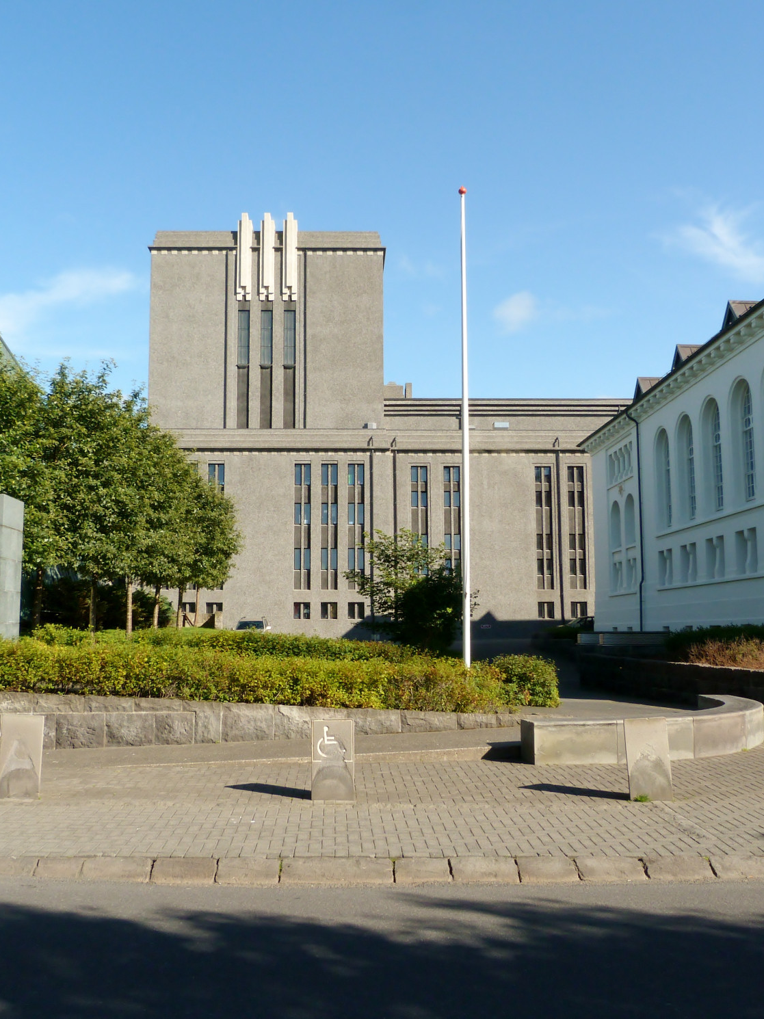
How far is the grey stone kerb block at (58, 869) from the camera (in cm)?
725.8
